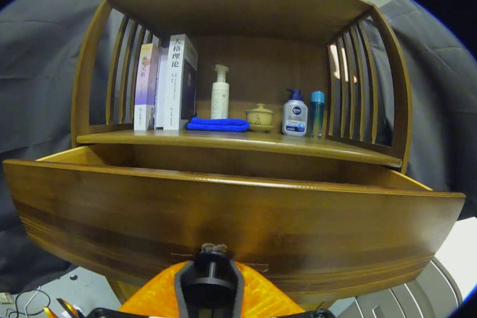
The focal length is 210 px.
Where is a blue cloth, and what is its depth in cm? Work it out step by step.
Pixel: (198, 124)
Opposite edges: (188, 123), (248, 125)
Apparent size = √((248 - 188)² + (125 - 123)²) = 60 px
True size ≈ 13.0 cm
Distance = focal length · true size / apparent size = 210 · 13.0 / 60 = 45.5 cm
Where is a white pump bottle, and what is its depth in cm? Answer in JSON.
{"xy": [220, 88], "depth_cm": 44.5}
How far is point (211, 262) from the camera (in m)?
0.136
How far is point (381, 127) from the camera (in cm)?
75.6
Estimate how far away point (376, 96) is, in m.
0.261
